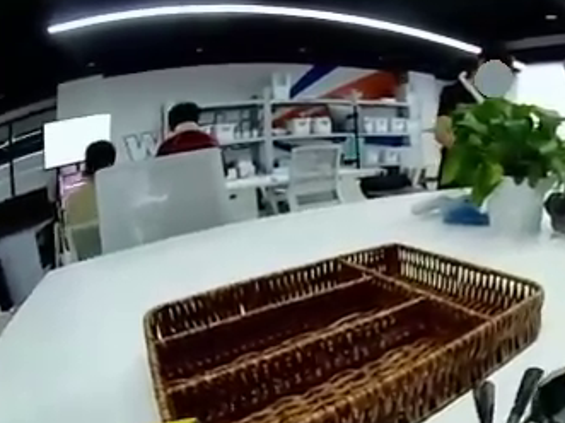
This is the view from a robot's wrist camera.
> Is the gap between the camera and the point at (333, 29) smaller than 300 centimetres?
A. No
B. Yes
A
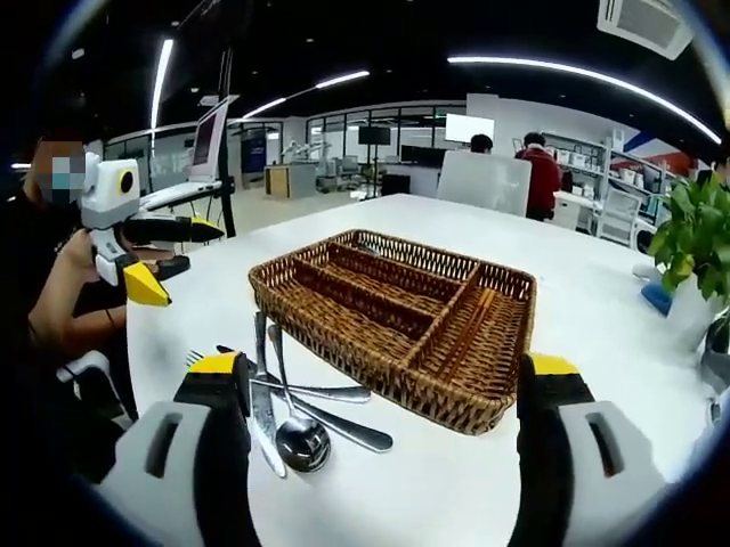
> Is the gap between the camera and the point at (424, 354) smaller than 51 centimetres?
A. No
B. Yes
B
